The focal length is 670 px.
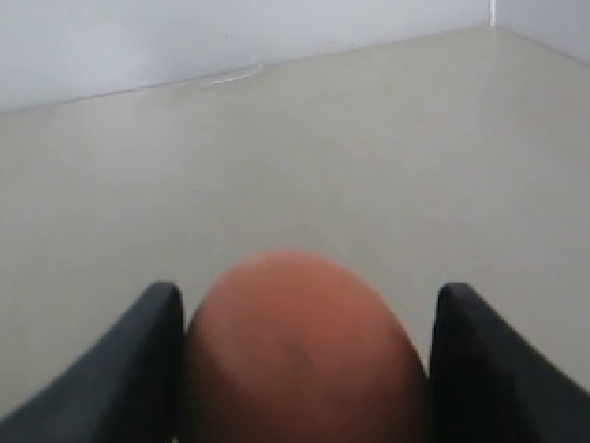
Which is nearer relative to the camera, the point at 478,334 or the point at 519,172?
the point at 478,334

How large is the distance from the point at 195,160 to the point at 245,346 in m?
0.354

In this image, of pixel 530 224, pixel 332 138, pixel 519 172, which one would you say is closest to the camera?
pixel 530 224

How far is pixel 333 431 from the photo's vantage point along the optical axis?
8.8 centimetres

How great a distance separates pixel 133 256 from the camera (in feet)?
1.131

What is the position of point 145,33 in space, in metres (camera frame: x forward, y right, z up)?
(0.554, -0.125, 0.157)

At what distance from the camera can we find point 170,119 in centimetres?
51.1

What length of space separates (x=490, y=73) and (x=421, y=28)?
0.117 m

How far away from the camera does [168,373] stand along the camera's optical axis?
0.108 m

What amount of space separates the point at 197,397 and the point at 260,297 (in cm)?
1.6

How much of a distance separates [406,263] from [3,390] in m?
0.172

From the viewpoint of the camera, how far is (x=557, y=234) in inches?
12.29

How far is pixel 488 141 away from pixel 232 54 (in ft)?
0.861

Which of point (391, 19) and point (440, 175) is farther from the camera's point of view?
point (391, 19)

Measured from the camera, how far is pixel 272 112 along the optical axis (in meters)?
0.499

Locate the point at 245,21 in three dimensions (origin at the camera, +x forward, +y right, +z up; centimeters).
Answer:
(56.7, -4.3, 17.2)

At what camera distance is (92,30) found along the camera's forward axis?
0.545 metres

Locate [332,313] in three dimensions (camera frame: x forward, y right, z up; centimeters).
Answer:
(9.8, 0.5, -1.3)

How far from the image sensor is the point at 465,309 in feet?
0.351

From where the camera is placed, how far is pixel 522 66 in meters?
0.519

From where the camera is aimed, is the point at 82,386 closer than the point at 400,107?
Yes

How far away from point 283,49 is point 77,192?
24.8cm

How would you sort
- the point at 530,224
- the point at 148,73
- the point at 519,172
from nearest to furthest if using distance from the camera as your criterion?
1. the point at 530,224
2. the point at 519,172
3. the point at 148,73
